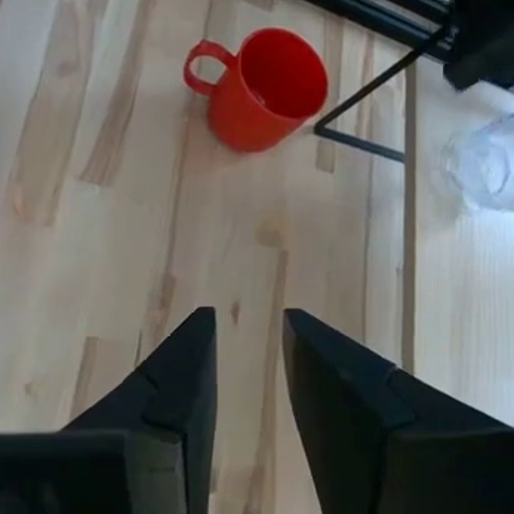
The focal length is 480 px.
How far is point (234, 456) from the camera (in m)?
0.418
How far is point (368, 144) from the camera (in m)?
0.544
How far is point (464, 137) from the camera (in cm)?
38.5
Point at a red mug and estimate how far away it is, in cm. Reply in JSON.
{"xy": [245, 123], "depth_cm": 42.3}
